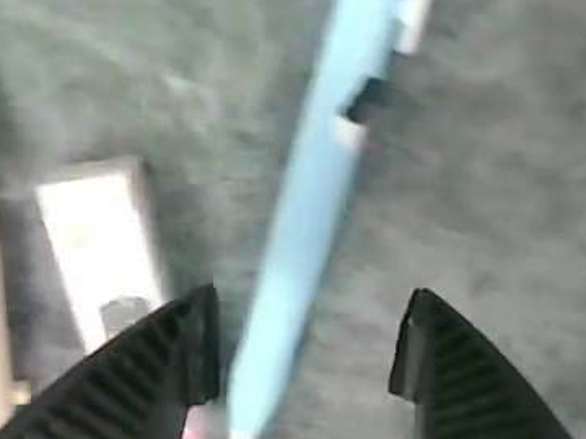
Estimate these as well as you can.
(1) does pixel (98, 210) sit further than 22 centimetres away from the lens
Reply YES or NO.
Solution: NO
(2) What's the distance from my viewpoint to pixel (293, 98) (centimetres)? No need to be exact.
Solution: 13 centimetres or so.
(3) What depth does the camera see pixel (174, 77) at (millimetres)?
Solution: Somewhere near 132 millimetres.
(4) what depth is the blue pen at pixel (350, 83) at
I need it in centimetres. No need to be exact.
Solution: 13 centimetres or so.
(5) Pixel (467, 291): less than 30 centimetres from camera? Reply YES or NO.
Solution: YES
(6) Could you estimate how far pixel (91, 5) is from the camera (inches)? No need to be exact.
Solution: That's 5 inches.
